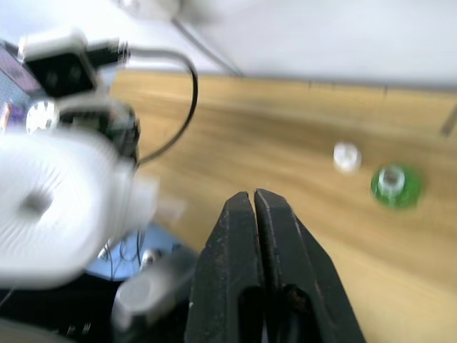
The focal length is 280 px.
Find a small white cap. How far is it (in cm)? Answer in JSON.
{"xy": [347, 155], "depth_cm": 32.1}
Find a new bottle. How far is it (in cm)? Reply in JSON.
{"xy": [395, 185], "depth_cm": 27.3}
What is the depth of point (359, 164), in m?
0.324
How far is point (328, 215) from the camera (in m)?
0.329
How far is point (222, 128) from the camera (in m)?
0.466
